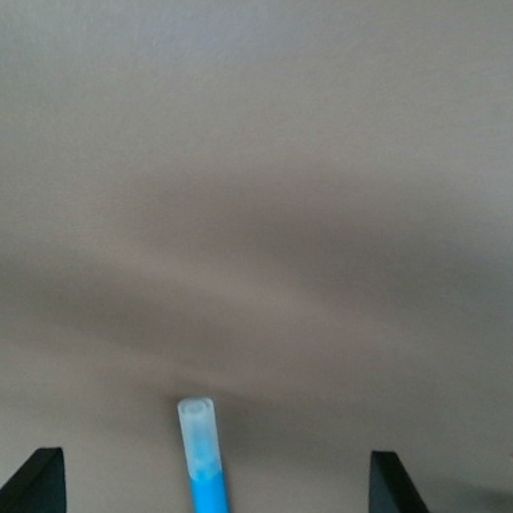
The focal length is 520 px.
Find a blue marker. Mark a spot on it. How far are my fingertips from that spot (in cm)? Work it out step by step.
Where the fingertips would meet: pixel (223, 464), depth ≈ 16.4 cm
Blue marker: pixel (208, 501), depth ≈ 24.1 cm
Forward = object depth - fingertip depth = 24.1 - 16.4 = 7.7 cm
Right of the fingertips ≈ -1.2 cm
Down from the fingertips ≈ 4.6 cm
Distance = √(forward² + right² + down²) = √(7.7² + (-1.2)² + 4.6²) = 9.0 cm
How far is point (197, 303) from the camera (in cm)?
21.6
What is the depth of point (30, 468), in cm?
13.4
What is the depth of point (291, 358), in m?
0.224
